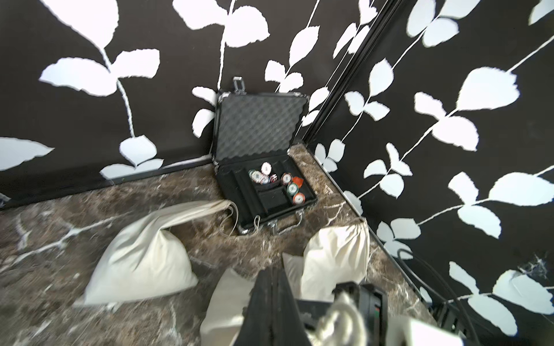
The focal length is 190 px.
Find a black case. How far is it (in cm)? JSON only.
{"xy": [256, 124], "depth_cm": 58.1}
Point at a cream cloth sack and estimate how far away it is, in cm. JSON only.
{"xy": [143, 267], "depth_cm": 31.5}
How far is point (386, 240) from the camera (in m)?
0.744
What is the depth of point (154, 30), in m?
0.330
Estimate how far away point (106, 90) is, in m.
0.358
